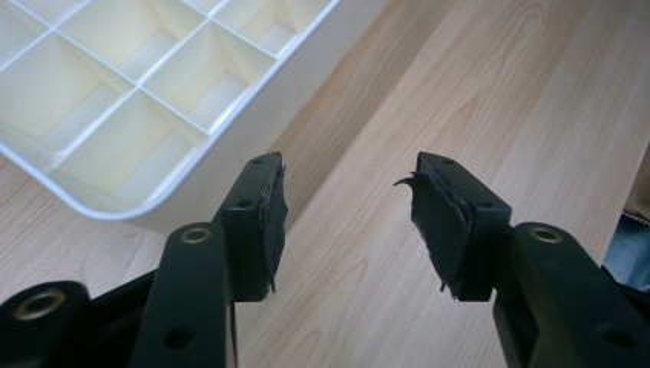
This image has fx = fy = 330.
Question: Which one is less deep in the scene, the surface at (564, 94) or the surface at (370, 318)? Reply in plain English.
Answer: Comparing how far the surface at (564, 94) and the surface at (370, 318) are from the camera, the nearer is the surface at (370, 318).

Question: closer to camera: the surface at (204, 178) or the surface at (103, 28)? Reply in plain English.
Answer: In this photo, of the surface at (204, 178) and the surface at (103, 28), the one closer to the camera is the surface at (204, 178).

Question: Tell me how far into the scene the surface at (196, 138) sits, measured from the camera. Give it in meters. Reply in plain English.
Answer: The camera depth at the surface at (196, 138) is 0.193 m.

Question: How far is the surface at (580, 259) from where the picture was taken in meters? Reply in plain English.
Answer: The picture puts the surface at (580, 259) at a depth of 0.064 m.

Question: Based on this photo, what's the distance between the surface at (204, 178) and the surface at (580, 259) in meters? Reply in plain English.
Answer: A straight line from the surface at (204, 178) to the surface at (580, 259) would be 0.136 m long.

Question: the depth at the surface at (403, 210) in meters? Reply in plain English.
Answer: Seen from the camera, the surface at (403, 210) lies at a depth of 0.211 m.

